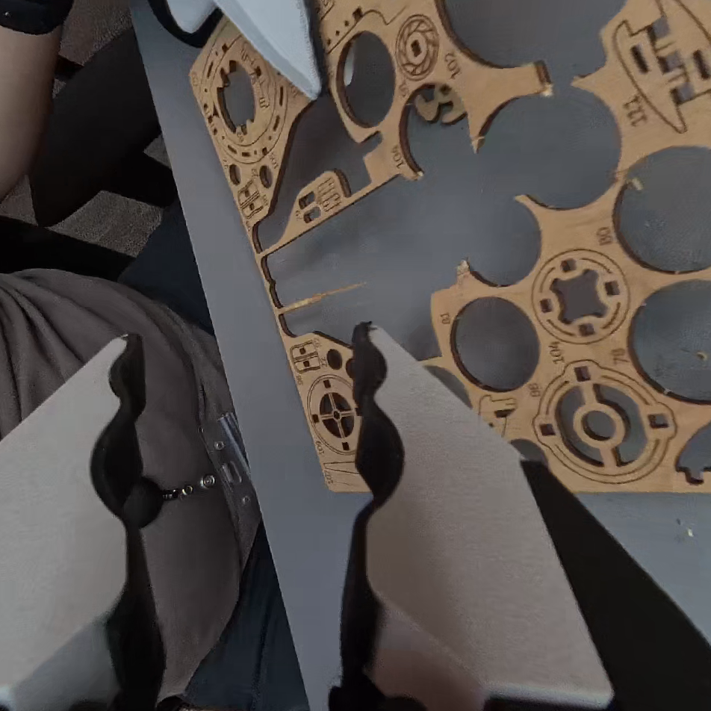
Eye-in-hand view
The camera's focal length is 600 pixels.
Operator: How far into the scene is the spot at pixel (3, 62), counting from the camera?
Robot: approximately 0.291 meters
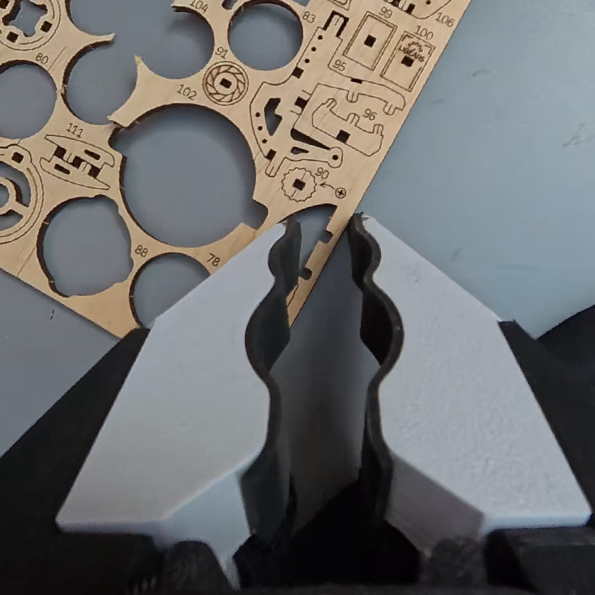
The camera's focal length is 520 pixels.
Operator: How far into the scene is the spot at pixel (20, 327), counting from the camera?
Robot: approximately 0.166 meters
